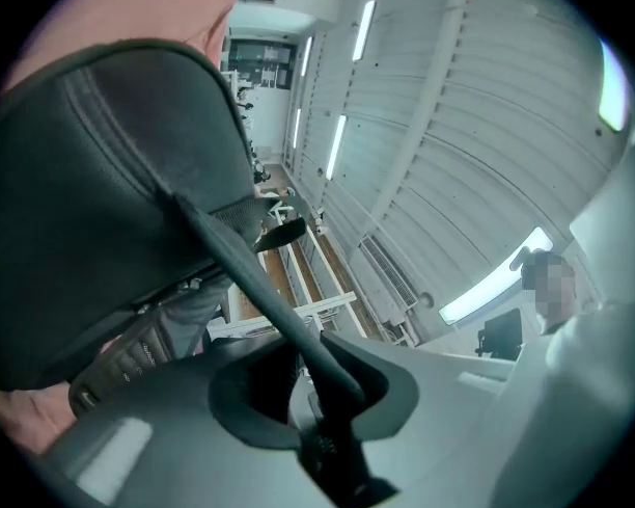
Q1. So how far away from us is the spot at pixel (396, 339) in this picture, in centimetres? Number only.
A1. 205.1

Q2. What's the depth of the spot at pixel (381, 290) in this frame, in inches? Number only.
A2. 90.8

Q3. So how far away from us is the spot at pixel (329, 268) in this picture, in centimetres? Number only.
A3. 219.0

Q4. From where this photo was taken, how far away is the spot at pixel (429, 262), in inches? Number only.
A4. 73.1

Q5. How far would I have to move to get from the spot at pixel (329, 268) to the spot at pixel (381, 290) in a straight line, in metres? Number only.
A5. 0.903

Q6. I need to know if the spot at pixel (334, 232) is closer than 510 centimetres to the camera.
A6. Yes.

